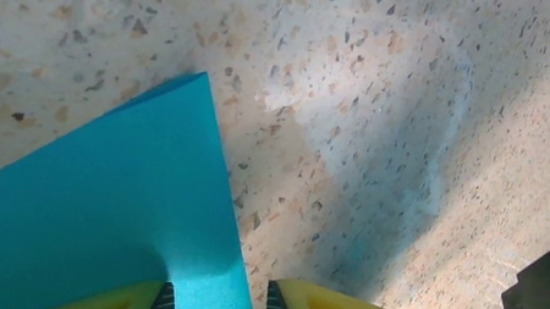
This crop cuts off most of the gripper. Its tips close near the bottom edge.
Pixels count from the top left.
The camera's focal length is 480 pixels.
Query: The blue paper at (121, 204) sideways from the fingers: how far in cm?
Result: left by 1.5 cm
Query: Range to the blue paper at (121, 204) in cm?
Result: 7.6 cm
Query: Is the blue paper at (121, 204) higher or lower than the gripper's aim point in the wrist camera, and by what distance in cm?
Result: up by 2.7 cm
